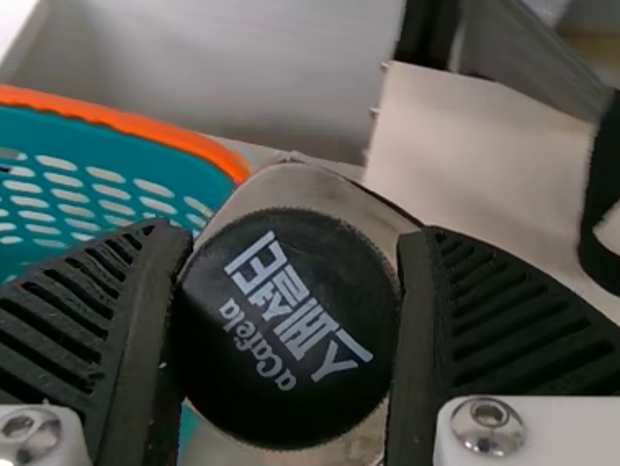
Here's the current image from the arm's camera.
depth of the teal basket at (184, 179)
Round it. roughly 0.38 m
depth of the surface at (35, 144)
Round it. roughly 0.40 m
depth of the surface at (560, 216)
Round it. roughly 0.40 m
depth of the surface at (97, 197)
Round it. roughly 0.43 m
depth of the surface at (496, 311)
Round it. roughly 0.10 m
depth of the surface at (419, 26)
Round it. roughly 0.42 m
